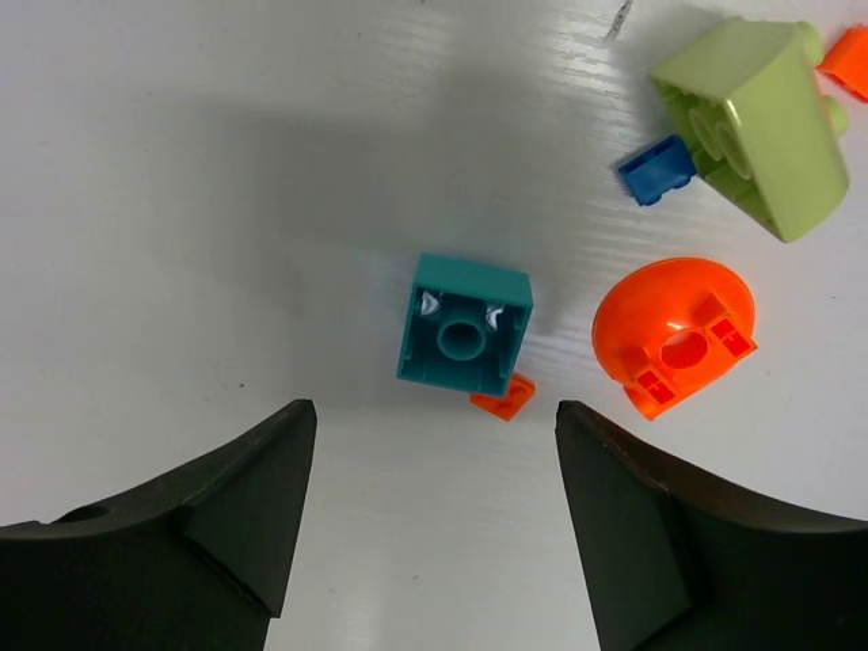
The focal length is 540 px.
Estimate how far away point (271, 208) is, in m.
0.150
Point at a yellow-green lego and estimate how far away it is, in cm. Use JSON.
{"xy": [757, 125], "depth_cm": 9.1}
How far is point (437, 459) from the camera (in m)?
0.196
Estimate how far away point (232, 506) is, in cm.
9.0
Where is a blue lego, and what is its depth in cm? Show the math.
Position in the image: (468, 315)
Opposite edges: (453, 388), (479, 263)
Size in the image = sqrt((479 - 453)^2 + (388 - 263)^2) = 128 px
Physical size ≈ 3.6 cm
Depth = focal length * physical size / size in the image = 540 * 3.6 / 128 = 15.2 cm
